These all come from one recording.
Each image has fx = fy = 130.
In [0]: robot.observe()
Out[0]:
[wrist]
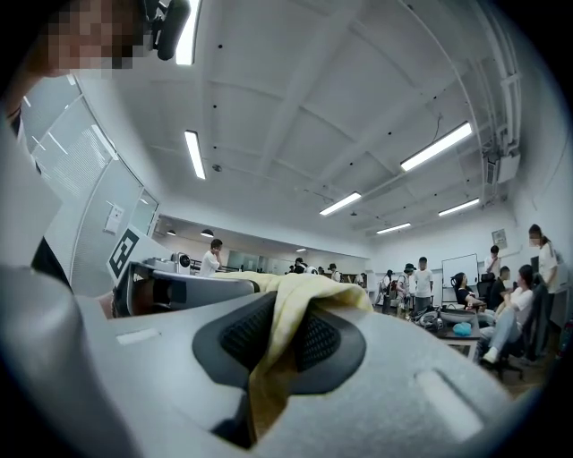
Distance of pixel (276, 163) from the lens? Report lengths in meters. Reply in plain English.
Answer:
The z-distance from the camera to pixel (276, 163) is 3.19 metres.
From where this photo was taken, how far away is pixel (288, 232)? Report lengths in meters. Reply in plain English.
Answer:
The z-distance from the camera to pixel (288, 232) is 4.27 metres.
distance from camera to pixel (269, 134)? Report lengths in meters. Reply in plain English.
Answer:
The distance between the lens and pixel (269, 134) is 2.43 metres.
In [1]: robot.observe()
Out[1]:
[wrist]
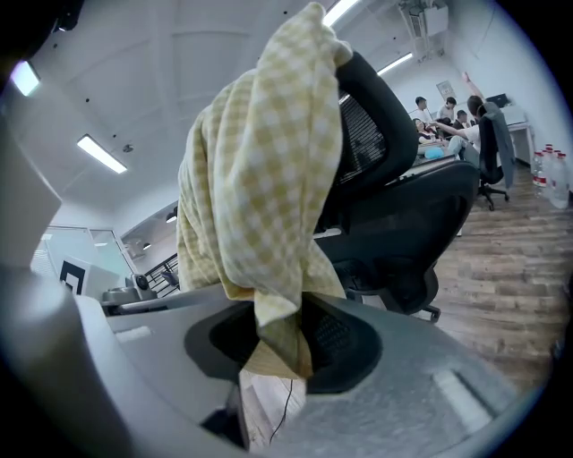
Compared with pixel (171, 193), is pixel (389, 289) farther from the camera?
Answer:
no
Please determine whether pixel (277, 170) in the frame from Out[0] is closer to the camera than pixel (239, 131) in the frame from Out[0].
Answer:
no
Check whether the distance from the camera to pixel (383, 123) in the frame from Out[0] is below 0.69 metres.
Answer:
no
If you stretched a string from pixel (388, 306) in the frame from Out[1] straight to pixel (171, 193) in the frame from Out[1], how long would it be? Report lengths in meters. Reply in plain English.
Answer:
Pixel (388, 306) in the frame from Out[1] and pixel (171, 193) in the frame from Out[1] are 4.18 metres apart.
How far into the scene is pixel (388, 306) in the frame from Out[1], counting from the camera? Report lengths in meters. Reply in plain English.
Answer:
Relative to the camera, pixel (388, 306) in the frame from Out[1] sits at a depth of 0.37 metres.
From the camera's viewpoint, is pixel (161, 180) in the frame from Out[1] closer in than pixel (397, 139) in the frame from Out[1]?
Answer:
no
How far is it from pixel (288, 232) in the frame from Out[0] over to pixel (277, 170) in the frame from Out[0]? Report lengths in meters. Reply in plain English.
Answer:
The real-world distance between pixel (288, 232) in the frame from Out[0] and pixel (277, 170) in the frame from Out[0] is approximately 1.89 metres.
